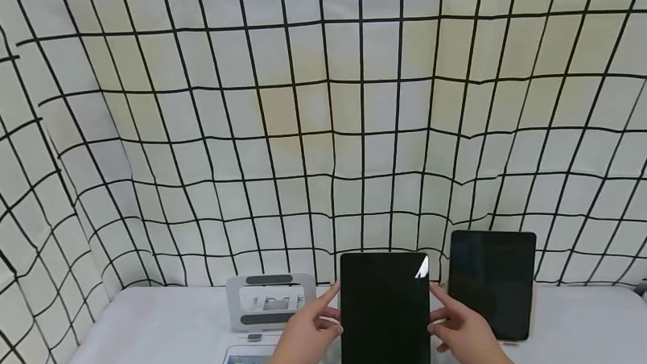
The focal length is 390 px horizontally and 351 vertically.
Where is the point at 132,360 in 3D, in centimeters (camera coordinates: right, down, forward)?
(-30.1, 31.3, 61.2)

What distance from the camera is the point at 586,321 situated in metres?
0.64

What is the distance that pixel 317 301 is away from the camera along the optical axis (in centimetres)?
55.4

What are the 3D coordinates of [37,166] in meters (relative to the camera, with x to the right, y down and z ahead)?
(-0.379, -0.022, 0.533)

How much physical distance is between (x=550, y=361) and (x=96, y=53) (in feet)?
2.75

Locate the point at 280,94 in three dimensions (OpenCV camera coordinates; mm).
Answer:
(-63, -141, 580)

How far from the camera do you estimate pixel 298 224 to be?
0.71 metres

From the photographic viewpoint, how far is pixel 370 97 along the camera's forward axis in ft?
1.89

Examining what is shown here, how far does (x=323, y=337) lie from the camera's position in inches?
21.00

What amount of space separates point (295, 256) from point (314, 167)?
0.684 feet

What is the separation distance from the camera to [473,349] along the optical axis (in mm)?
490

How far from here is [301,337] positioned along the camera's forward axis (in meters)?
0.51

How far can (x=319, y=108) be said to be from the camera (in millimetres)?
594

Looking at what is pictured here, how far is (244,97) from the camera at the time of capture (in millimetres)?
581
